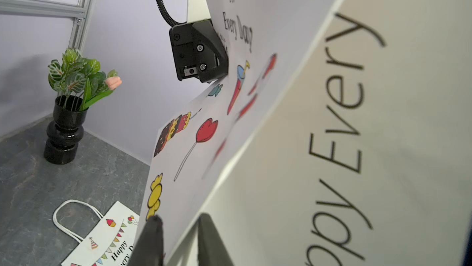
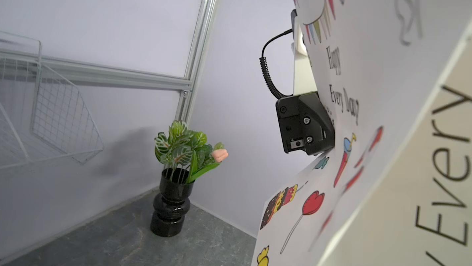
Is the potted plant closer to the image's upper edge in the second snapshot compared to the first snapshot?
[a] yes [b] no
[b] no
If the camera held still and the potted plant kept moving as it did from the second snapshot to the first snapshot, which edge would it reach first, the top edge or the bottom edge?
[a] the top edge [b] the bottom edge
[a] the top edge
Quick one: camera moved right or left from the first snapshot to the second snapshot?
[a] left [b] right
[a] left
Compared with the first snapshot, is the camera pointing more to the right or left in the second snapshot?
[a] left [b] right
[a] left
